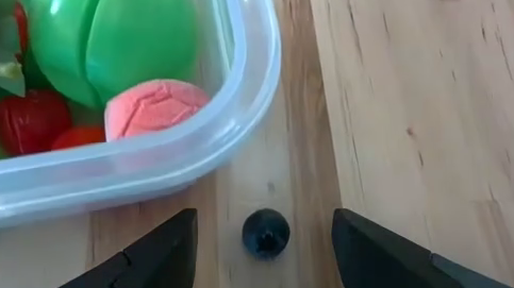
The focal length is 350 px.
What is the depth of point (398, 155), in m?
0.130
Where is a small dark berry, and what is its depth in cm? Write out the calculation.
Pixel: (266, 233)
Opposite edges: (247, 251), (282, 217)
Apparent span = √((282 − 247)² + (251 − 217)²) = 49 px
Real span ≈ 1.6 cm
Distance from the camera = focal length × real span / apparent span = 350 × 1.6 / 49 = 11.4 cm
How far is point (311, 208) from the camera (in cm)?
12.1
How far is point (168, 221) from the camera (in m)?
0.093
